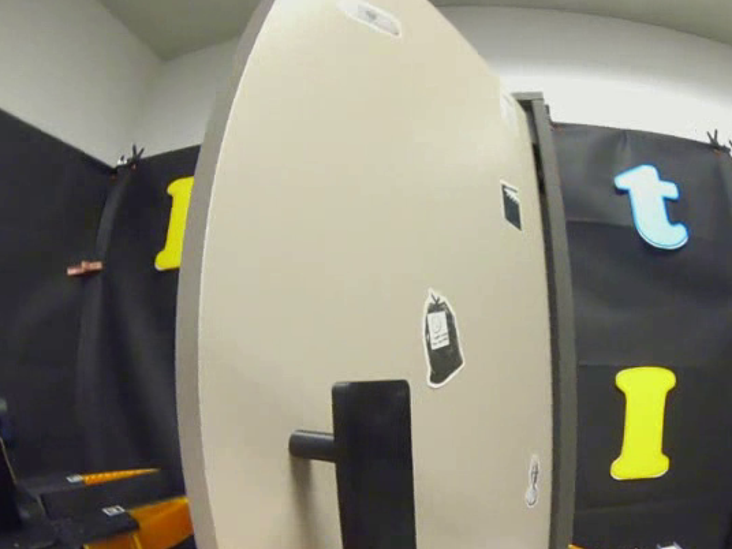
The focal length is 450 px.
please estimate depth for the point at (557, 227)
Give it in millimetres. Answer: The depth is 395 millimetres.
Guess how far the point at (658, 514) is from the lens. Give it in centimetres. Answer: That's 67.3 centimetres.
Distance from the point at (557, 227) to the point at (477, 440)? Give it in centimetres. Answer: Approximately 26.2 centimetres.
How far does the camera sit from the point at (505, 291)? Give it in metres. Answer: Estimated at 0.302 metres.
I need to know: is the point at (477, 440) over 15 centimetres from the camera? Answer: yes
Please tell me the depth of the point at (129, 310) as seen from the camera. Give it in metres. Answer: Around 1.057 metres.
